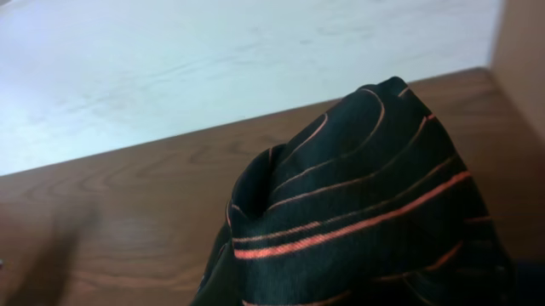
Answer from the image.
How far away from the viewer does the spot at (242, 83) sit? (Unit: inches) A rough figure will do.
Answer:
About 21 in from the camera.
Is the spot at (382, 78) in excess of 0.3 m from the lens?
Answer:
Yes.
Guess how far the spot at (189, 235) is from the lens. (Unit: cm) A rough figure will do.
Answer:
45 cm or so.
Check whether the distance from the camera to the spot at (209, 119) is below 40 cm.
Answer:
No.
